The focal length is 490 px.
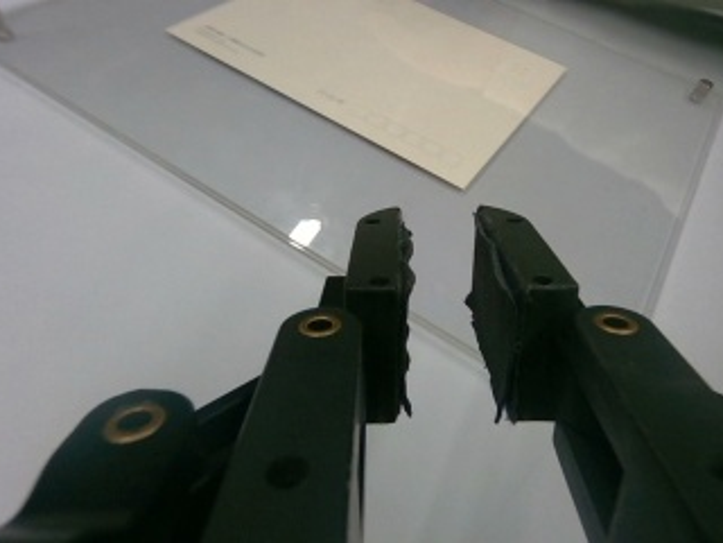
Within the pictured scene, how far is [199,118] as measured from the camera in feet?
0.767

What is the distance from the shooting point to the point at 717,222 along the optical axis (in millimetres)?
218

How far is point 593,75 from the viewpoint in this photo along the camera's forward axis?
0.289m

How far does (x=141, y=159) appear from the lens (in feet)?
0.704

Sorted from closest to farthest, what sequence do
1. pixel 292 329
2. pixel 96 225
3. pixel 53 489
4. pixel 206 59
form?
pixel 53 489 < pixel 292 329 < pixel 96 225 < pixel 206 59

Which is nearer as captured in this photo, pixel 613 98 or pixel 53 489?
pixel 53 489

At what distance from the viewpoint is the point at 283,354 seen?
7.1 centimetres

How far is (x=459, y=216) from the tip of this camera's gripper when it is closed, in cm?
10.8

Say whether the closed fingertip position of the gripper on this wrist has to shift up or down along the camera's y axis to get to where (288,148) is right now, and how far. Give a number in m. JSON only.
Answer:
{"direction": "up", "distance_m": 0.051}

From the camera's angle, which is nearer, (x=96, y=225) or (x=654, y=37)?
(x=96, y=225)

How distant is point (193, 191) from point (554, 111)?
19.2 cm

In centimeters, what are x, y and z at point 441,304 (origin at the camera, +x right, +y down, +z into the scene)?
(3.0, 1.2, 18.2)

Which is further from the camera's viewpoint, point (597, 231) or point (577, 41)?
point (577, 41)

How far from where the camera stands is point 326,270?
0.614 ft

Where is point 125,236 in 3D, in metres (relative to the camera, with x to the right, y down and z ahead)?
(-0.087, -0.013, 0.190)

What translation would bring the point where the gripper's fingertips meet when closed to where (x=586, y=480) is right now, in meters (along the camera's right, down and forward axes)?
(0.019, 0.036, -0.036)

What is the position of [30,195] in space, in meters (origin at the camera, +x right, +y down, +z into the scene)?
(-0.125, -0.029, 0.198)

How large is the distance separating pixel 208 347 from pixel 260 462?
118 mm

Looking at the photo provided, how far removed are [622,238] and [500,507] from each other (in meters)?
0.132

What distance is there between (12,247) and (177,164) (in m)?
0.066

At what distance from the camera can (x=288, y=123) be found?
0.238m

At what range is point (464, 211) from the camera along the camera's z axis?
0.212m

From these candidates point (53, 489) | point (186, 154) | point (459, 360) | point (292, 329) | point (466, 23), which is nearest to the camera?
point (53, 489)

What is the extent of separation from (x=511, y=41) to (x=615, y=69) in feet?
0.224

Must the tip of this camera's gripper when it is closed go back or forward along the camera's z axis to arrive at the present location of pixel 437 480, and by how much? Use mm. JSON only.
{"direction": "forward", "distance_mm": 36}

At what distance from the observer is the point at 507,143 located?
0.241 meters

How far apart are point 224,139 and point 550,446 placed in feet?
0.602
